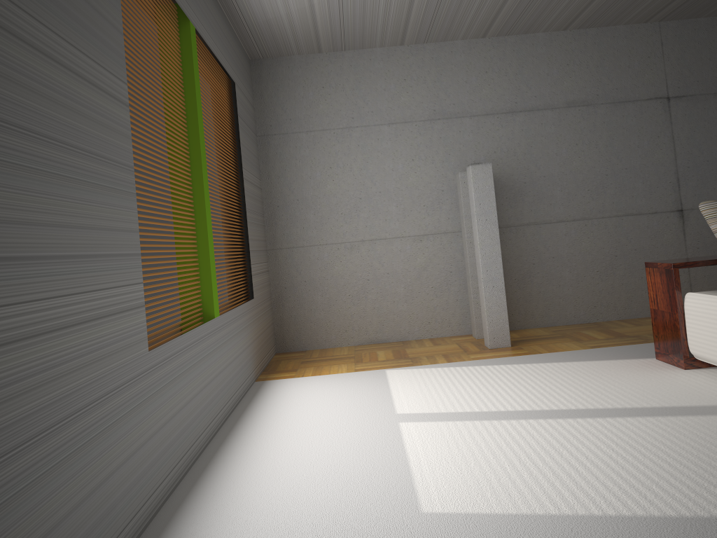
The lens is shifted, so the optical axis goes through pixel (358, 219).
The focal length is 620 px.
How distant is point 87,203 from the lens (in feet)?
7.17

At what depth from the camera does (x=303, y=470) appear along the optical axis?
9.62ft

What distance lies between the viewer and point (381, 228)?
6577 mm

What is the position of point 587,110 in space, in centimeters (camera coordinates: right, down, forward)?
(246, -117, 665)

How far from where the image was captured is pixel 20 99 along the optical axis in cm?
180

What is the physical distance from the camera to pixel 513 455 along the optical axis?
286 centimetres

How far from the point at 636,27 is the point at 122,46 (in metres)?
5.84

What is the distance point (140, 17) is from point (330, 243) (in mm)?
3674

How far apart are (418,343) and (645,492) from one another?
3963 millimetres

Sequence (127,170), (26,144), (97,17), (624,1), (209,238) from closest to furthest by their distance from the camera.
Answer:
(26,144) < (97,17) < (127,170) < (209,238) < (624,1)

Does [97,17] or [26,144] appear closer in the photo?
[26,144]

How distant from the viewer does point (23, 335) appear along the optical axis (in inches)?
66.7

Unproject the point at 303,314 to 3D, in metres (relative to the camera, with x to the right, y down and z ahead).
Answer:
(-0.58, 1.00, 6.53)

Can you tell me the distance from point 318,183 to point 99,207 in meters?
4.36

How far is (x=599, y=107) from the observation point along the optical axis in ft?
21.8

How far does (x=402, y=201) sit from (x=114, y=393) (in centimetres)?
461

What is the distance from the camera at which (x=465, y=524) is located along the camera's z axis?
7.30 ft

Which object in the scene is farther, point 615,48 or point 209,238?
point 615,48

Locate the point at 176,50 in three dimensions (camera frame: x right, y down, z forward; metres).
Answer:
(-1.18, -1.10, 4.01)

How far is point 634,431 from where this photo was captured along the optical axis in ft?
9.94

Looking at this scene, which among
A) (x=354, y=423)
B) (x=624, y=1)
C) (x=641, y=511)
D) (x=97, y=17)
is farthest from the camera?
(x=624, y=1)

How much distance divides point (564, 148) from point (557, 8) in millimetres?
1459

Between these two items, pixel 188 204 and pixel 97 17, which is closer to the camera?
pixel 97 17
